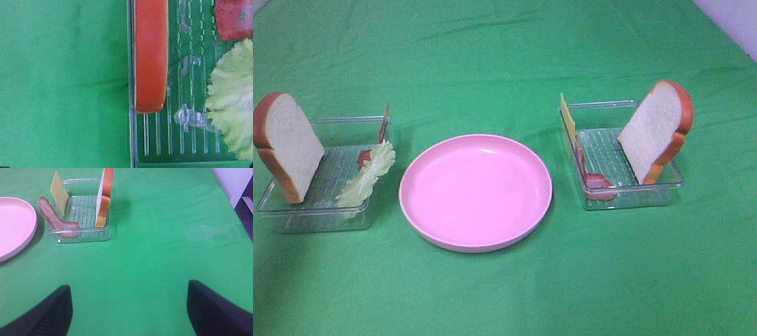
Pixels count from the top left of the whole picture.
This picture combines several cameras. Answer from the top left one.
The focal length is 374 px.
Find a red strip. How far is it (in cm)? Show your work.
Pixel: (151, 27)
Edge pixels: (134, 30), (167, 30)
Apparent size = 167 - 134 = 33 px
Actual size ≈ 2.0 cm
Distance = focal length × actual size / apparent size = 374 × 2.0 / 33 = 22.7 cm
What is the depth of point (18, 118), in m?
0.34
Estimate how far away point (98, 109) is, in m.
0.34
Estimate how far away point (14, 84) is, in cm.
33.8
